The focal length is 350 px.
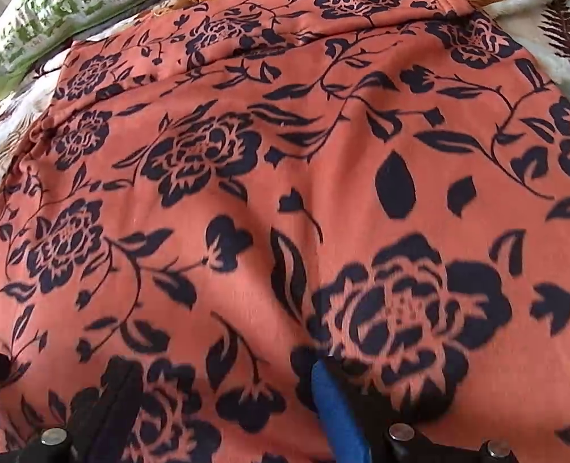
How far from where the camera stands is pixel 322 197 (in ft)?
0.464

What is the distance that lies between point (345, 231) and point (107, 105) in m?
0.244

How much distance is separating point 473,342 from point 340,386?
0.046m

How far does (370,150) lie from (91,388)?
164 millimetres

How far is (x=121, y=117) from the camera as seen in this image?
0.239 metres

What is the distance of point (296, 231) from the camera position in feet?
0.448

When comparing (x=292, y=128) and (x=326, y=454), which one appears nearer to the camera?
(x=326, y=454)

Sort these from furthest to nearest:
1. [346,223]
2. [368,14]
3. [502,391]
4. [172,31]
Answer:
[172,31]
[368,14]
[346,223]
[502,391]

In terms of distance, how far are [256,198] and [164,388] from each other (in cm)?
8.7

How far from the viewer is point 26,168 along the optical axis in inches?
9.81

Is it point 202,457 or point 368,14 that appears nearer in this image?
point 202,457

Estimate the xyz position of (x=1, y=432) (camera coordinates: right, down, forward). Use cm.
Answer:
(-16.0, 11.3, 12.5)

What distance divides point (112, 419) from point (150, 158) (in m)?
0.158

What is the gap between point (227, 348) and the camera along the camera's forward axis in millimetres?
119

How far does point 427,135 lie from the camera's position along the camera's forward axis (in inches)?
5.85

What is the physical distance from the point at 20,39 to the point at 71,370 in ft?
2.151

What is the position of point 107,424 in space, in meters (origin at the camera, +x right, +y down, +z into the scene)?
(-0.044, 0.048, 0.070)

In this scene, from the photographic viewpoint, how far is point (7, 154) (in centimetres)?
33.1

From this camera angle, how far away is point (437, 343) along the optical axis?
0.099 m

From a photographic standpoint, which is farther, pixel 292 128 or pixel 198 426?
pixel 292 128

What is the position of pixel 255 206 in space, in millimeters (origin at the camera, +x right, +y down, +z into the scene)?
(-12, -10, 148)

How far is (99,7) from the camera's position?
1.480 feet

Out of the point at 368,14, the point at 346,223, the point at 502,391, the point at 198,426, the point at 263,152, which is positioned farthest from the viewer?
the point at 368,14
